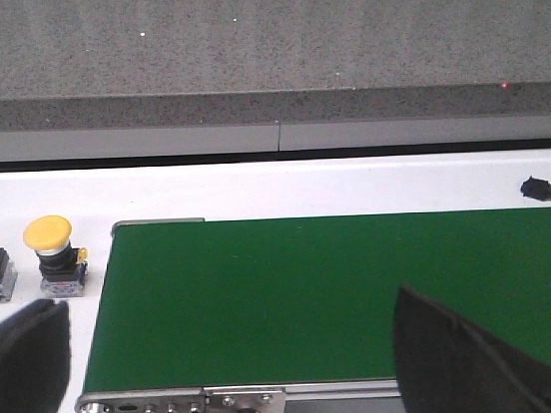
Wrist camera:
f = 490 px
Robot, how far are your fingertips from the yellow button, in centimetres? Tell me briefly. -> About 32.8 cm.
